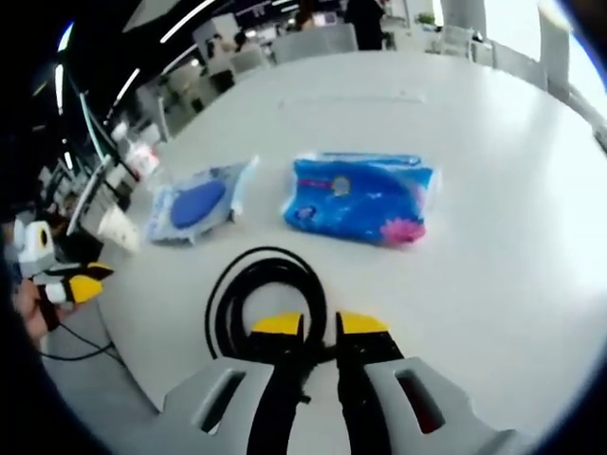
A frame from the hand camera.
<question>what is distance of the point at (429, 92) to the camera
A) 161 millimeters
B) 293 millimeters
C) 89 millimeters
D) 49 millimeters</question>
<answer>B</answer>
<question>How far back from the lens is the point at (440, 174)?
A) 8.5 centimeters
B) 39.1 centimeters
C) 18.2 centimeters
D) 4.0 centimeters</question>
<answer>C</answer>
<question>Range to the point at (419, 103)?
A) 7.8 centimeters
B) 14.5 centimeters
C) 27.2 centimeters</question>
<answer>C</answer>
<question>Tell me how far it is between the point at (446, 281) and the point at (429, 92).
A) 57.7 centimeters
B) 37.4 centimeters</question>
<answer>B</answer>
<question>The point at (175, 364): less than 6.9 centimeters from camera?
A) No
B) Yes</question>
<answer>A</answer>
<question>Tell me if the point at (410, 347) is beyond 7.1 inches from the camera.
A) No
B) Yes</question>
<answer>A</answer>
